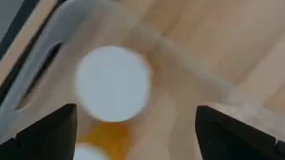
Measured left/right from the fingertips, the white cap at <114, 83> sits 0.012 m to the left.
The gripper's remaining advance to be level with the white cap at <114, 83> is 0.048 m.
